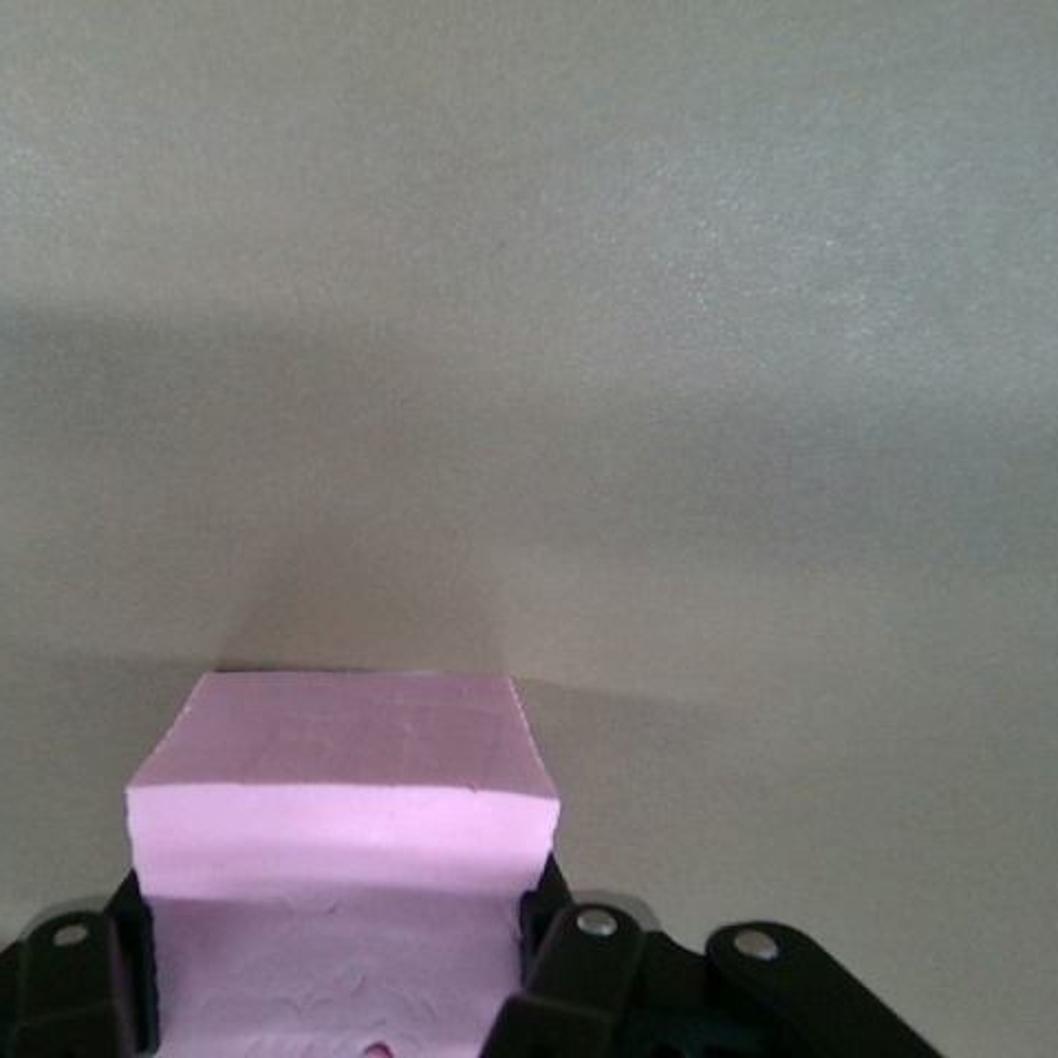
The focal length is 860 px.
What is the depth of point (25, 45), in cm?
14.7
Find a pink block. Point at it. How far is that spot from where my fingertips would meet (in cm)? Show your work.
Where the fingertips would meet: pixel (352, 843), depth ≈ 16.4 cm
Pink block: pixel (342, 832), depth ≈ 11.9 cm
Ahead = object depth - fingertip depth = 11.9 - 16.4 = -4.5 cm
Right of the fingertips ≈ 0.2 cm
Down from the fingertips ≈ -1.8 cm
Distance = sqrt(ahead^2 + right^2 + down^2) = sqrt((-4.5)^2 + 0.2^2 + (-1.8)^2) = 4.9 cm
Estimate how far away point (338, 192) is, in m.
0.153
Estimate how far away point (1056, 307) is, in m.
0.159
